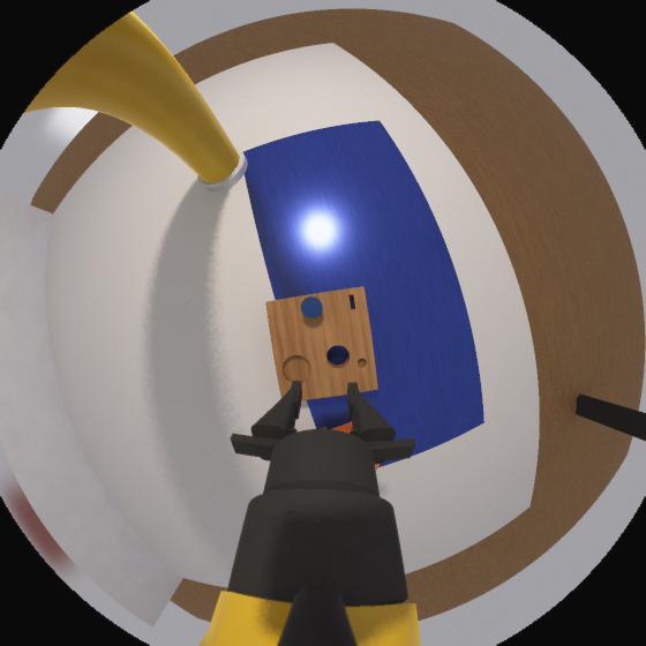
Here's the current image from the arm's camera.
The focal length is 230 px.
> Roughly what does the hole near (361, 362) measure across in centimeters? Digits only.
1.2
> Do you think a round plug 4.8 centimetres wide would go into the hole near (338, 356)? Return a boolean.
False
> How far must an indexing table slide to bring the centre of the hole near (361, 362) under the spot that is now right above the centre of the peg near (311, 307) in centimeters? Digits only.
9.2
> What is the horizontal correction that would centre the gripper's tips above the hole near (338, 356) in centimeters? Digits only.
2.0
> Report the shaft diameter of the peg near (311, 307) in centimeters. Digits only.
2.5
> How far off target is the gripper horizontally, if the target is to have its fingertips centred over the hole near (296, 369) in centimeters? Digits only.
3.8
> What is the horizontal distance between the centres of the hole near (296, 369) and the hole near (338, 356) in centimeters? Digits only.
5.5
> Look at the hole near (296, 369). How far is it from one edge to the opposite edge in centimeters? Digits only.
3.7
